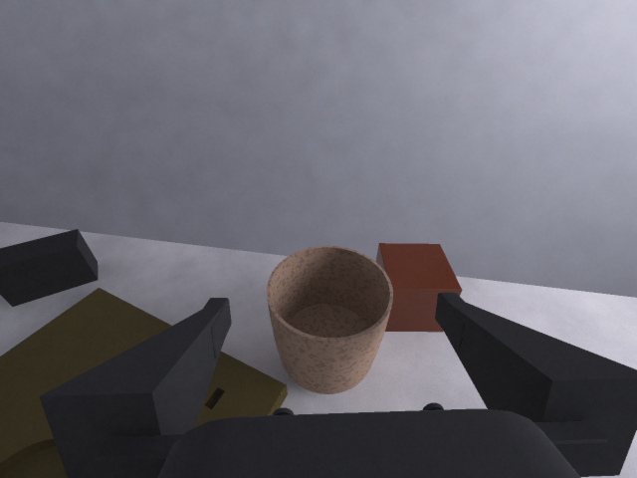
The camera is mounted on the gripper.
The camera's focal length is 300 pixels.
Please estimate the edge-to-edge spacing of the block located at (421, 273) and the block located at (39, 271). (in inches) 8.7 inches
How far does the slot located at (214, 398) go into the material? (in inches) 0.3 inches
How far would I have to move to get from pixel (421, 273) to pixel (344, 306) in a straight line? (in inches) 2.3 inches
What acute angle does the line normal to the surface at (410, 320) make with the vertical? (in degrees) 90 degrees
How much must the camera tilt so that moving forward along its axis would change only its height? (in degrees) 51 degrees
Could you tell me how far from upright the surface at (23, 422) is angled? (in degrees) 90 degrees
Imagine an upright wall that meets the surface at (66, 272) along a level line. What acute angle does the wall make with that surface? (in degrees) 0 degrees
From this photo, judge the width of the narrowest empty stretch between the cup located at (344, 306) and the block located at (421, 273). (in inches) 0.2 inches
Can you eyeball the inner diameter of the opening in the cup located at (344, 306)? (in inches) 2.5 inches
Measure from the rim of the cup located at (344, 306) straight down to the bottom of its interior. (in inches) 2.0 inches
